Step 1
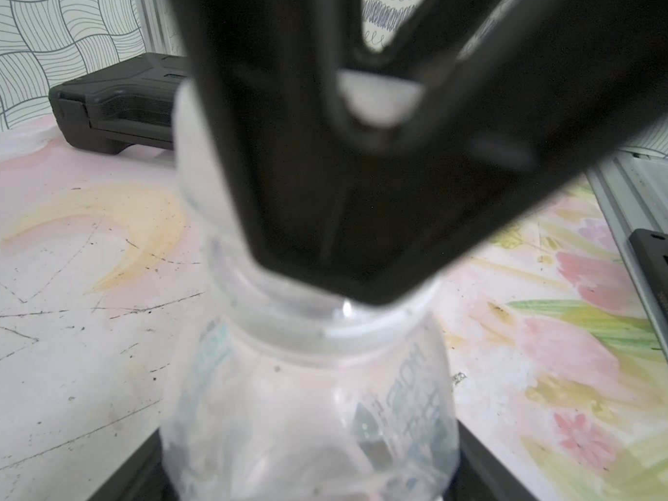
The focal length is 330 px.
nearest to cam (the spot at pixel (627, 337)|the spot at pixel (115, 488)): the spot at pixel (115, 488)
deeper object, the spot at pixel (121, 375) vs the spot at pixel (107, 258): the spot at pixel (107, 258)
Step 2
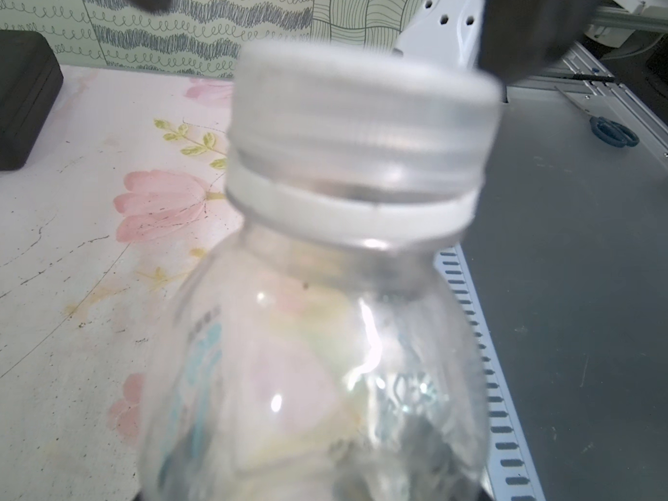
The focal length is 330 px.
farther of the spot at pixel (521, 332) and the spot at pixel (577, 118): the spot at pixel (577, 118)
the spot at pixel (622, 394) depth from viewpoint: 32.0 centimeters
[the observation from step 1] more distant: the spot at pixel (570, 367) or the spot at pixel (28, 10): the spot at pixel (28, 10)
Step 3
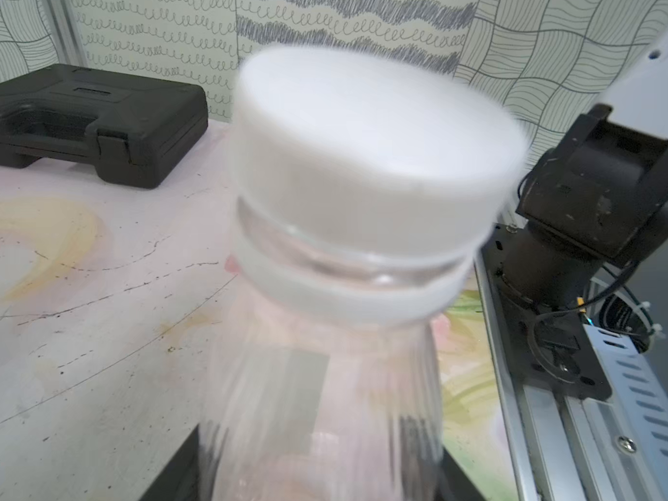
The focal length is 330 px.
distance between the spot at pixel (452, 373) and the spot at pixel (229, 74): 57.3 centimeters
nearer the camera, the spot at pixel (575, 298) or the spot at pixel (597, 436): the spot at pixel (597, 436)
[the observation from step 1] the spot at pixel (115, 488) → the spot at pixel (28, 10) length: 62.2 centimeters
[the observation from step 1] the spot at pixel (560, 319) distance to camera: 25.7 centimeters
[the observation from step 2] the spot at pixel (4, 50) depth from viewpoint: 35.8 centimeters
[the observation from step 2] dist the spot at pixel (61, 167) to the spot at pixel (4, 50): 14.8 centimeters
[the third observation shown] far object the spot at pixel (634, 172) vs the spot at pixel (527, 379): the spot at pixel (527, 379)
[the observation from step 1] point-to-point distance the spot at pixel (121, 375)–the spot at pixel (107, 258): 10.9 centimeters
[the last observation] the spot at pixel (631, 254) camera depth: 22.2 centimeters
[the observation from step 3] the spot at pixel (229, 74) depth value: 57.8 centimeters
